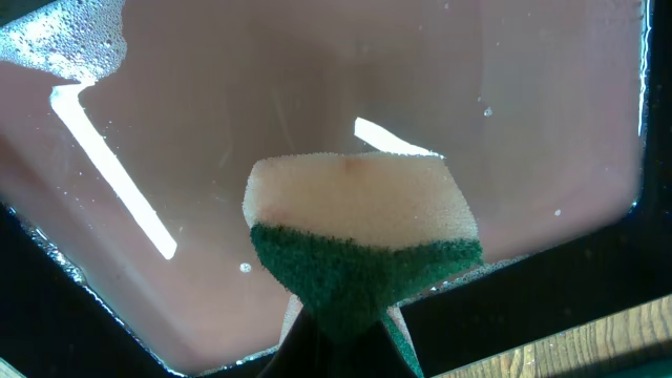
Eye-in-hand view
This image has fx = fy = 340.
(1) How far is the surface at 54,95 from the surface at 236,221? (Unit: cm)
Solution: 7.7
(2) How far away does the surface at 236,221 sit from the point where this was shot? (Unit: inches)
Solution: 5.7
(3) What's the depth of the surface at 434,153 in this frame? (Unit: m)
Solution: 0.141
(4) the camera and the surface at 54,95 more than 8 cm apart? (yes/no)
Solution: yes
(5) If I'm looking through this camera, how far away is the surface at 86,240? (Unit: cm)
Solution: 14.2
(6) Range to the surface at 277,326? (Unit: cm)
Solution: 17.4
